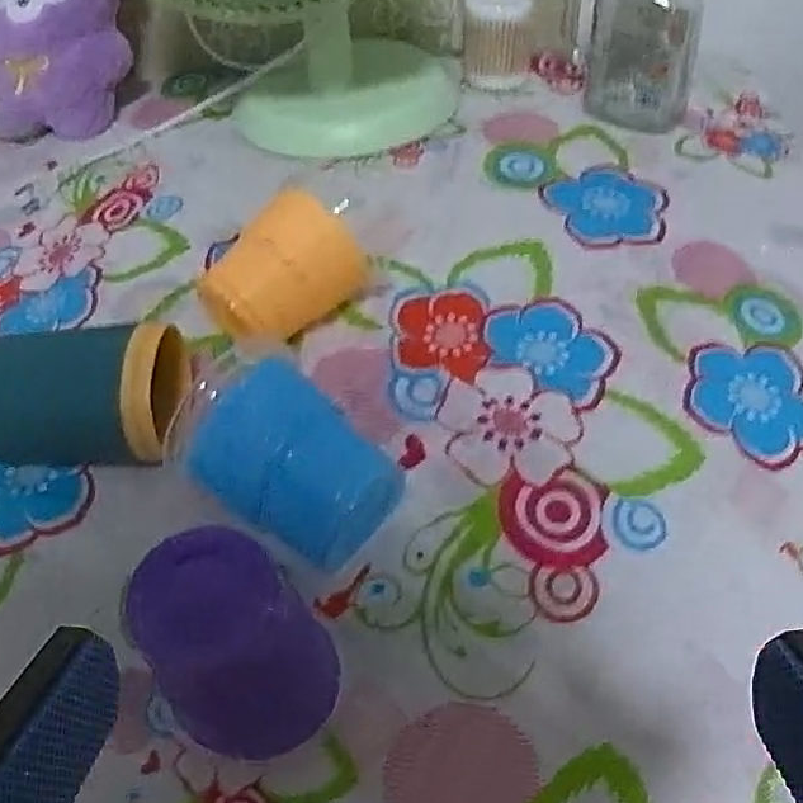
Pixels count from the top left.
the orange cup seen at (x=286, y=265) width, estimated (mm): 81
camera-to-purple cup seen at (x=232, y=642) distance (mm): 228
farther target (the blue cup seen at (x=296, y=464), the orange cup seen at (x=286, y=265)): orange cup
